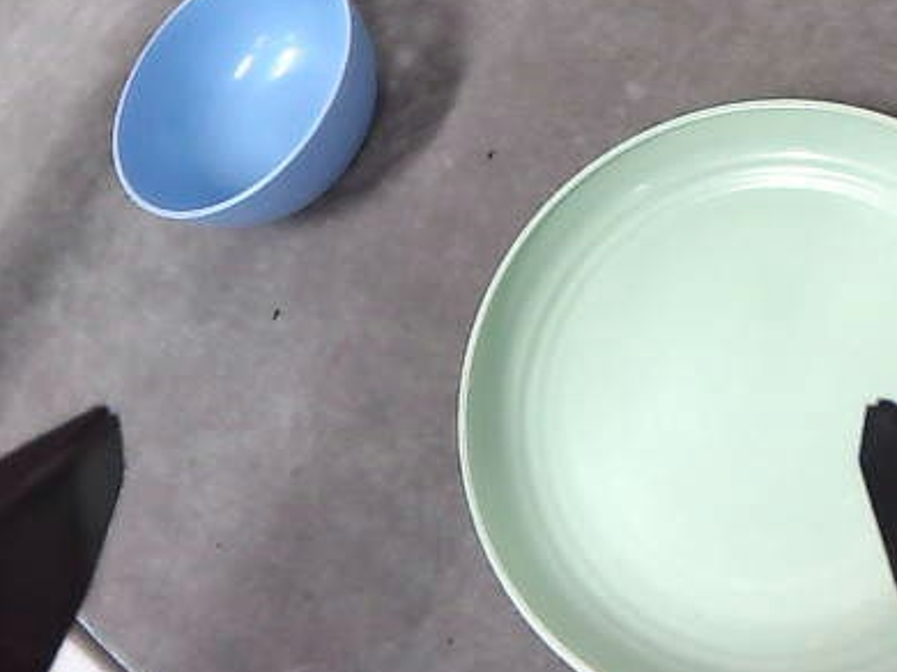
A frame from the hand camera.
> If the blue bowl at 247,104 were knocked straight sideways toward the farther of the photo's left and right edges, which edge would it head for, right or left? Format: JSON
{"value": "right"}
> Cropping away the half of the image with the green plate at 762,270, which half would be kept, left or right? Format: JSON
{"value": "left"}
